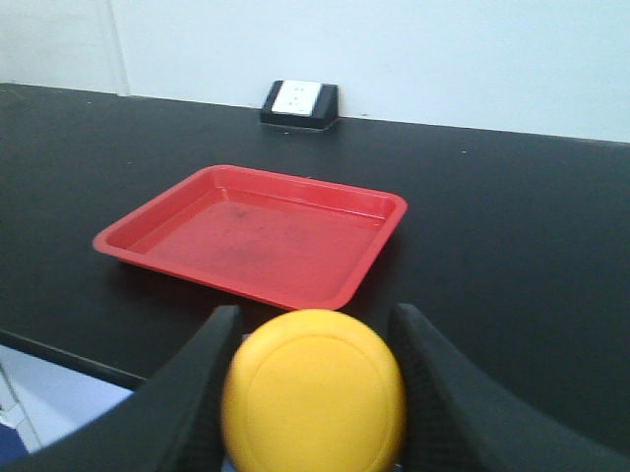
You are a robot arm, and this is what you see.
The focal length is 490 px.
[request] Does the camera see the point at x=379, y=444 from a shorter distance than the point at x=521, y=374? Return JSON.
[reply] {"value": true}
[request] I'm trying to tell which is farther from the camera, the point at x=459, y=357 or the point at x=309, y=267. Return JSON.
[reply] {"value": "point at x=309, y=267"}
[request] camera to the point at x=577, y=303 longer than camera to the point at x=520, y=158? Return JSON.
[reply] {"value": false}
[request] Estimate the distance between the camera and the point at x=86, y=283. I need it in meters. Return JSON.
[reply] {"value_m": 0.576}
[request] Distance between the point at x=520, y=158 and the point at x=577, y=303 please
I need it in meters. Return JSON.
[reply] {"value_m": 0.388}
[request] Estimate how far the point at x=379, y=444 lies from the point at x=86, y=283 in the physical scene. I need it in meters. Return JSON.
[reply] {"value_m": 0.555}
